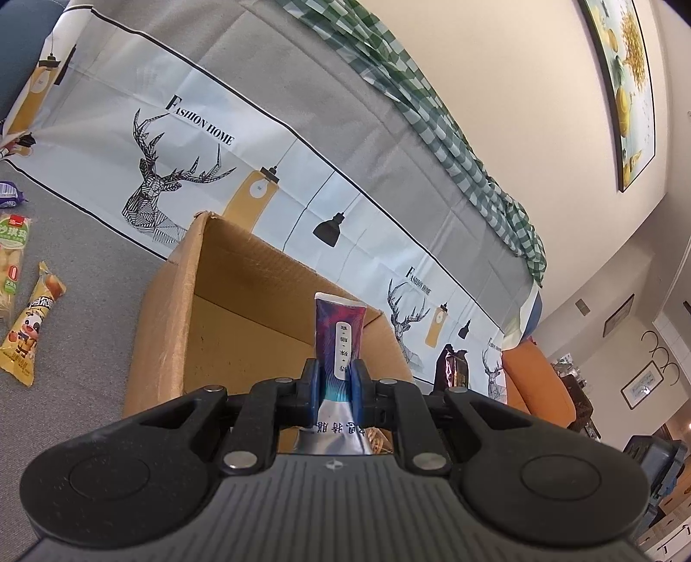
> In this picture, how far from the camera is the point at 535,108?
Roughly 76.2 cm from the viewpoint.
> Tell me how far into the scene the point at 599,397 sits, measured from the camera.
Close to 275.6 cm.
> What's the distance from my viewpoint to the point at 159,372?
Its depth is about 17.0 cm.
